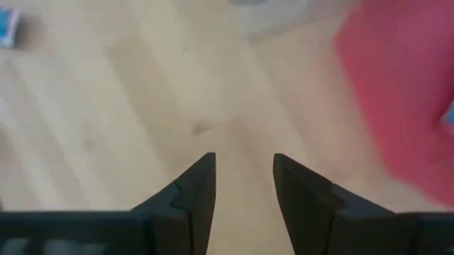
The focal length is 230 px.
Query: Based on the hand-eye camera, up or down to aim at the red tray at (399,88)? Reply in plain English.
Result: Move the hand up.
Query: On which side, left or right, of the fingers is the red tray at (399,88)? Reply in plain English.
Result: The answer is right.
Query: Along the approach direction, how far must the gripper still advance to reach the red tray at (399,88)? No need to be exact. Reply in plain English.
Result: Close to 13 centimeters.
